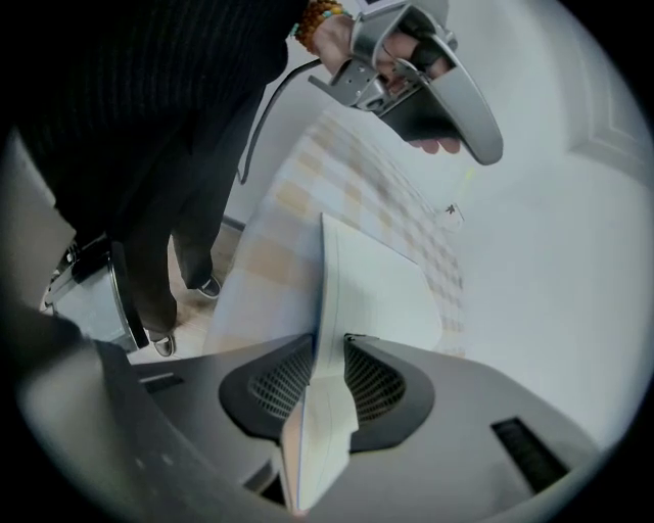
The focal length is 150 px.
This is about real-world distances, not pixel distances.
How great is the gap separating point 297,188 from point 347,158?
0.502 ft

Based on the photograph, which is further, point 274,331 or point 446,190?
point 446,190

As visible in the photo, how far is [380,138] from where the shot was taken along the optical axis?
37.9cm

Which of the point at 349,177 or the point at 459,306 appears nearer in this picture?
the point at 349,177

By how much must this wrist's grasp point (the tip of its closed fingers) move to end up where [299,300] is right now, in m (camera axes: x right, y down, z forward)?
(-0.015, -0.021, 0.010)

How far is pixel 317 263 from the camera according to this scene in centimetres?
13.7

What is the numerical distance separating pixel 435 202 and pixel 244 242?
68.2 cm

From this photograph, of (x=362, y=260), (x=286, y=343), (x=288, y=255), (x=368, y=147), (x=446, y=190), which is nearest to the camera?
(x=286, y=343)

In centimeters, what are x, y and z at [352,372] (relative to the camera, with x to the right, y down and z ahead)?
(1.7, 8.1, 9.5)

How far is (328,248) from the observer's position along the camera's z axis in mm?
146

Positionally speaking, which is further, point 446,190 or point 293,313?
point 446,190

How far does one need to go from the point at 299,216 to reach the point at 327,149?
0.506 feet

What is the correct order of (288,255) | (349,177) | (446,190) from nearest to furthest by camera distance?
(288,255), (349,177), (446,190)

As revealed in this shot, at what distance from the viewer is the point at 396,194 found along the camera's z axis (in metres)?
0.324

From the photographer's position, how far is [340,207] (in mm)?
182

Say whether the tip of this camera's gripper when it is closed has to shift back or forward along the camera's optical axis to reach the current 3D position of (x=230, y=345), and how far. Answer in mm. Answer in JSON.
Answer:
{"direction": "back", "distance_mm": 26}

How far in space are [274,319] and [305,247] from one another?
0.212ft

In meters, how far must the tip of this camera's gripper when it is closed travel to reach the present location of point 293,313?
0.023

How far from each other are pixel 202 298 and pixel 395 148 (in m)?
1.118

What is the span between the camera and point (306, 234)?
139mm

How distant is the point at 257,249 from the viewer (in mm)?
109

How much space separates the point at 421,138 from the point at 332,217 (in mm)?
129

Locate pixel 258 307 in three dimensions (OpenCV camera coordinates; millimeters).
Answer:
(-48, 33, 97)

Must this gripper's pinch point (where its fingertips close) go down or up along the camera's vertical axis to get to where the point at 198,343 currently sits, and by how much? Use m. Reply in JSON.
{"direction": "down", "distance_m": 0.405}

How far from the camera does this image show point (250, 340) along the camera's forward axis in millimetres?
87

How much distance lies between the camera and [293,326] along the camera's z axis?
0.107 metres

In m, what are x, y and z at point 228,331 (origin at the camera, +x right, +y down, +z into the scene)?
(-0.064, 0.046, 0.083)
